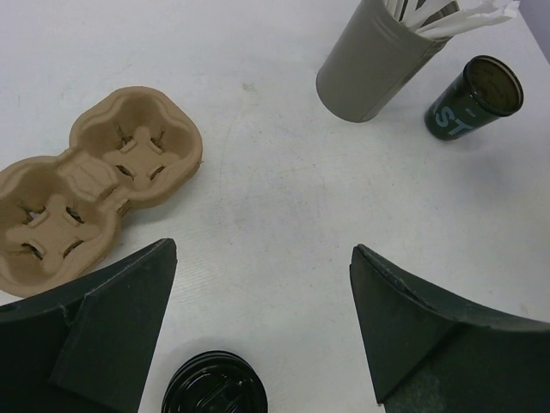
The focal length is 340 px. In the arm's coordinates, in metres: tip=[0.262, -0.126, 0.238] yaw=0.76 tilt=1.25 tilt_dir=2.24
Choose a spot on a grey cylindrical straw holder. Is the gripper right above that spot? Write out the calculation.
Grey cylindrical straw holder: at (376, 55)
Where the gripper would land: (210, 297)
Gap right in the picture: about 0.149 m
Gap up in the picture: about 0.254 m
Picture right, in the arm's axes = (cos(yaw), sin(yaw)) = (cos(0.76), sin(0.76)) = (0.725, 0.689)
Picture up, in the arm's axes = (-sin(yaw), cos(yaw)) = (-0.689, 0.725)
Move = gap right * picture right + gap up * picture up = 0.149 * (0.725, 0.689) + 0.254 * (-0.689, 0.725) = (-0.067, 0.287) m
Target = tip + move = (0.262, -0.126) + (-0.067, 0.287) = (0.195, 0.161) m
Length of the move = sqrt((-0.067)^2 + 0.287^2) = 0.295 m
Lined up (within 0.02 m)? 0.295 >= 0.02, so no
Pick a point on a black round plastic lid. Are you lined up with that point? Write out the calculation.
Black round plastic lid: at (216, 382)
Where the gripper would land: (210, 297)
Gap right in the picture: about 0.008 m
Gap up in the picture: about -0.076 m
Picture right, in the arm's axes = (cos(yaw), sin(yaw)) = (cos(0.76), sin(0.76)) = (0.725, 0.689)
Picture up, in the arm's axes = (-sin(yaw), cos(yaw)) = (-0.689, 0.725)
Move = gap right * picture right + gap up * picture up = 0.008 * (0.725, 0.689) + (-0.076) * (-0.689, 0.725) = (0.058, -0.050) m
Target = tip + move = (0.262, -0.126) + (0.058, -0.050) = (0.320, -0.176) m
Length of the move = sqrt(0.058^2 + (-0.050)^2) = 0.077 m
Lined up (within 0.02 m)? 0.077 >= 0.02, so no
